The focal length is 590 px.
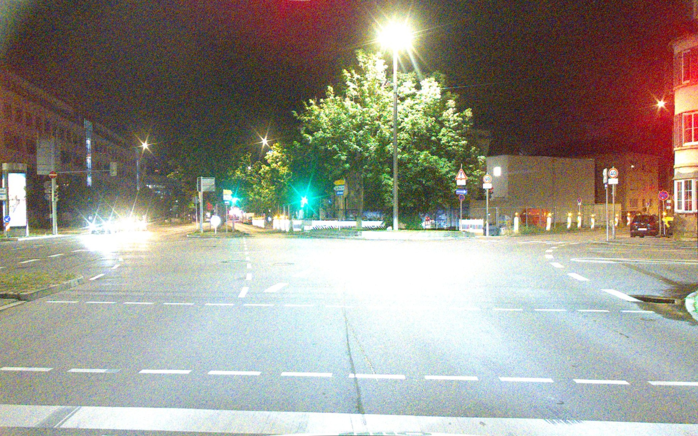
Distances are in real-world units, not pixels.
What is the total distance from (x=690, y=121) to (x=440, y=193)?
17.3 m

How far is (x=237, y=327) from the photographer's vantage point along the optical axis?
318 inches

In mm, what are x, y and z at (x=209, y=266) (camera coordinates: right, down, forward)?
(-4292, 1482, 17369)

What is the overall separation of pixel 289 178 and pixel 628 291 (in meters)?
52.6

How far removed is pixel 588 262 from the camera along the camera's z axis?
1754cm

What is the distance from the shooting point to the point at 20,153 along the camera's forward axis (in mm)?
76734

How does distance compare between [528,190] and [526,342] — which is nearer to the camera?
[526,342]

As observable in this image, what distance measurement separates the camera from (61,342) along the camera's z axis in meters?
7.12

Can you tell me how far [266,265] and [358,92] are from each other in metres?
26.0

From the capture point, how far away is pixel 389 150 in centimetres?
3825

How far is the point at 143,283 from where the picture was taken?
13.2m

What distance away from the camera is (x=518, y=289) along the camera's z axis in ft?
39.1

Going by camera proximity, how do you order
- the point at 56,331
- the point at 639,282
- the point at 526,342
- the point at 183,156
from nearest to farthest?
the point at 526,342, the point at 56,331, the point at 639,282, the point at 183,156

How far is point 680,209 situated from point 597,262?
15.7m

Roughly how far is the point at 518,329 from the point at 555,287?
4.75 m

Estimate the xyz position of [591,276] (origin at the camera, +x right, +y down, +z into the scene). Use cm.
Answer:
(574, 144, 1424)

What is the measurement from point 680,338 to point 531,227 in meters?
40.0

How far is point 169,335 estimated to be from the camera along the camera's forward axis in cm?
753

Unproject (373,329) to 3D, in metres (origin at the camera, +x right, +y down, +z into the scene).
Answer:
(0.25, 1.47, 7.87)

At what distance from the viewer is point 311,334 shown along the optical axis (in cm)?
753

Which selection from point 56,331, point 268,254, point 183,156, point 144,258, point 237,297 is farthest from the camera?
point 183,156

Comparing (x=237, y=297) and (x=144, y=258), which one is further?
(x=144, y=258)
